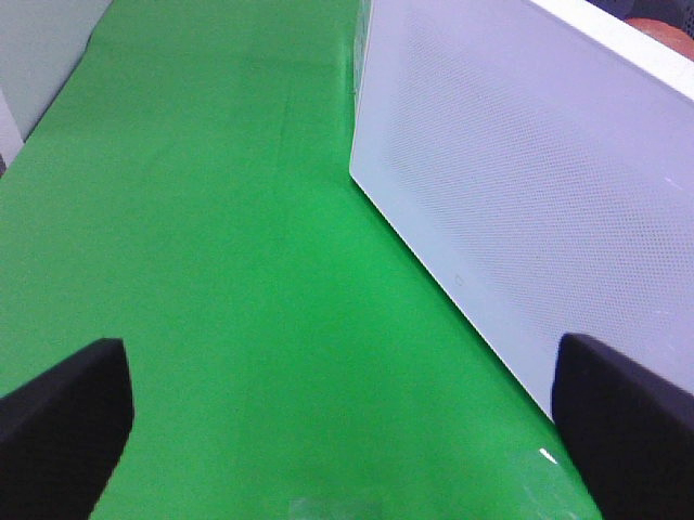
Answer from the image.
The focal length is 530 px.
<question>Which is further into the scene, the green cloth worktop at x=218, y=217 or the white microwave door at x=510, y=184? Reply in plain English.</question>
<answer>Between the green cloth worktop at x=218, y=217 and the white microwave door at x=510, y=184, the greater distance from the camera belongs to the green cloth worktop.</answer>
